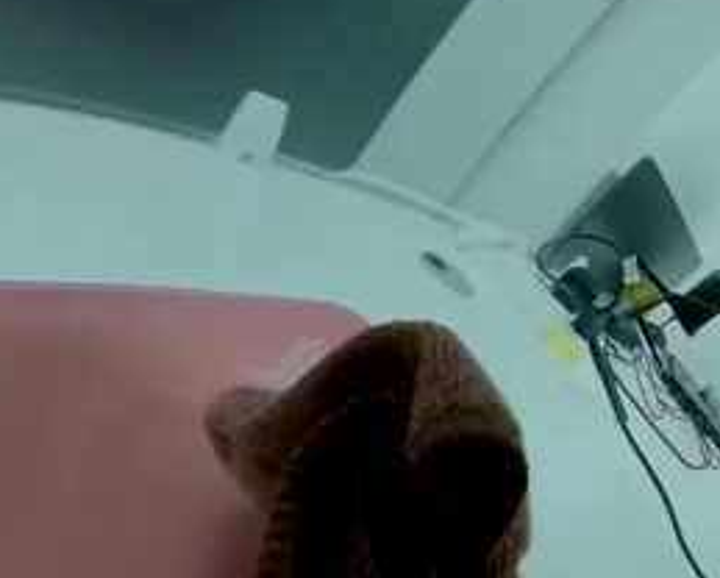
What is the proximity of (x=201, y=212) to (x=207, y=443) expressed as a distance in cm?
16.1

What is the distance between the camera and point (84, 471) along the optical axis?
114 millimetres

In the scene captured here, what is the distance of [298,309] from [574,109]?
0.712m

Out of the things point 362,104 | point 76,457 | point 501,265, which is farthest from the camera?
point 501,265

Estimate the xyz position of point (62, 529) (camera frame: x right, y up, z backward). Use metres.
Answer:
(-0.089, -0.063, -0.097)

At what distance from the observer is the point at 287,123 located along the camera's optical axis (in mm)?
347

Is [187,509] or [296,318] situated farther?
[296,318]

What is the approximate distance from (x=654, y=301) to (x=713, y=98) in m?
0.460

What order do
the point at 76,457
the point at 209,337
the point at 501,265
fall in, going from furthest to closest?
the point at 501,265 > the point at 209,337 > the point at 76,457

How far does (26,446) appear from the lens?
110mm

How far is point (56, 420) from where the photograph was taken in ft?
0.399

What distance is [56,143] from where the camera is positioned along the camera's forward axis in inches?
9.38

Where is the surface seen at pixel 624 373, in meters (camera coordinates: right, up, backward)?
(0.388, -0.110, -0.538)

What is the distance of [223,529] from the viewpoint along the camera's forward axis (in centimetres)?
12.1

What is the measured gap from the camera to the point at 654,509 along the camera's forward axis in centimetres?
29.5

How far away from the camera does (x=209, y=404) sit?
155mm

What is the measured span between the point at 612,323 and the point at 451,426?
0.740 m

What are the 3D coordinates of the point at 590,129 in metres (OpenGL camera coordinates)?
(0.387, 0.296, -0.676)

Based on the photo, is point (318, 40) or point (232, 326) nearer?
point (232, 326)

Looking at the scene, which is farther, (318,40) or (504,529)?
(318,40)

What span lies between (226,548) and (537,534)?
174 millimetres

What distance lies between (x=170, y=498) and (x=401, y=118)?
2.236 ft

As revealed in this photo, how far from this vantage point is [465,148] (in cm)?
79.3
